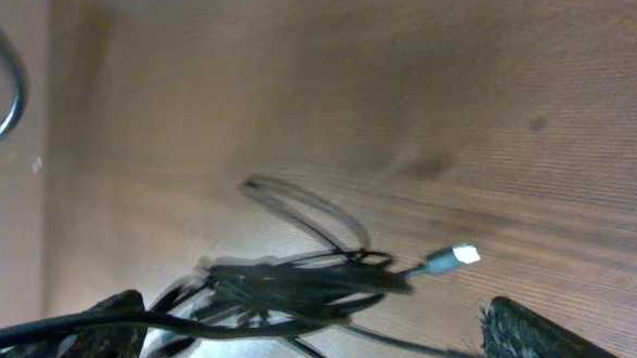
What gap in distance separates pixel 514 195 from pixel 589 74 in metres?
0.07

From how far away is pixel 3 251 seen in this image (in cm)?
74.6

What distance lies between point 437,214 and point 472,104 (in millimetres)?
73

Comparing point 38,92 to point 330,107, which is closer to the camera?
point 330,107

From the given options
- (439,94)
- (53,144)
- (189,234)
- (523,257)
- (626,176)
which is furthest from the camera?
(53,144)

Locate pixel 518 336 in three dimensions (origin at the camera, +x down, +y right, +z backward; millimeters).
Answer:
(36, 45, -79)

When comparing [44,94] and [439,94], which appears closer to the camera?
[439,94]

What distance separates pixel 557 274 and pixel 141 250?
1.597 feet

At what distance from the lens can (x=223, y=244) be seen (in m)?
0.37

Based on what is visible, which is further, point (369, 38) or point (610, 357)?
point (369, 38)

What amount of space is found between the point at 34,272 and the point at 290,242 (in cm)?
79.7

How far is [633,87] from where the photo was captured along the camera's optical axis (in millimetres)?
170

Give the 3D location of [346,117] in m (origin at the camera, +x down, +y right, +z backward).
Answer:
(-0.048, 0.022, -0.276)

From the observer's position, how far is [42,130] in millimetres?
780

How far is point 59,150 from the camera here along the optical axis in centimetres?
72.0

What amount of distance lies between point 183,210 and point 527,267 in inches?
14.16

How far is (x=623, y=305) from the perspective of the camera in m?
0.17

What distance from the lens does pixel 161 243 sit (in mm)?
456

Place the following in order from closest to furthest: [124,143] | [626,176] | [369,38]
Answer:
[626,176], [369,38], [124,143]

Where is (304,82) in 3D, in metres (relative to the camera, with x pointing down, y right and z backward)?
(-0.082, -0.011, -0.302)

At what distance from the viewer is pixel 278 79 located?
322 millimetres

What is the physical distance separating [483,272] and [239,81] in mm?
278

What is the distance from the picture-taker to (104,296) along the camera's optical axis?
0.57 meters
